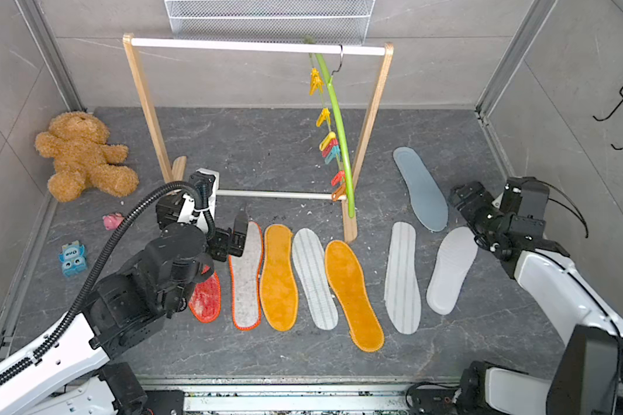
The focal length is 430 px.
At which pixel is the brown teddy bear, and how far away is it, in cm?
(78, 145), 103.5 cm
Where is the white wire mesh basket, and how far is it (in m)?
(314, 13), 0.955 m
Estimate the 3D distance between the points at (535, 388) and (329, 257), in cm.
45.3
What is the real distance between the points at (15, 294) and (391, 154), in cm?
95.0
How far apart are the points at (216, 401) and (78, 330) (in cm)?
40.8
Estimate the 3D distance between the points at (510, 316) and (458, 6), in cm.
70.2
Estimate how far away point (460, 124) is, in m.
1.210
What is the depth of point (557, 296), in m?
0.527
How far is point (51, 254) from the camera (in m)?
0.957
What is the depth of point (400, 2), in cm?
101.2
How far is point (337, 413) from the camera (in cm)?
76.4
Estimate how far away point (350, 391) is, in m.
0.787
